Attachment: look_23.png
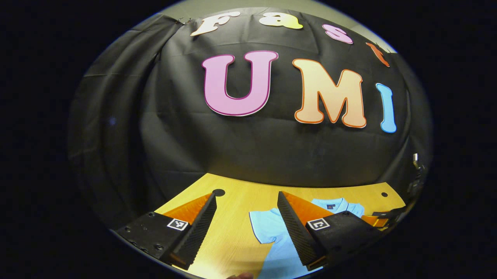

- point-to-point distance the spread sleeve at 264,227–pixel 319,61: 27.1 inches
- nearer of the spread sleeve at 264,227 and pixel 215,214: the spread sleeve at 264,227
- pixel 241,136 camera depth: 18.4 inches
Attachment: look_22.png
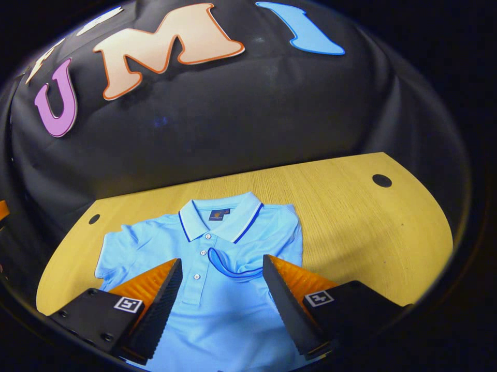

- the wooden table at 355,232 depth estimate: 8.8 inches
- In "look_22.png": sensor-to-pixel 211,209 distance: 13.3 inches
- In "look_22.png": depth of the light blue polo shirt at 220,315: 5.7 inches
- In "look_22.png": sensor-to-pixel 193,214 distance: 12.7 inches
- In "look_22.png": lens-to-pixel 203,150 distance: 14.8 inches
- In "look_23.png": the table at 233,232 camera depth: 9.6 inches
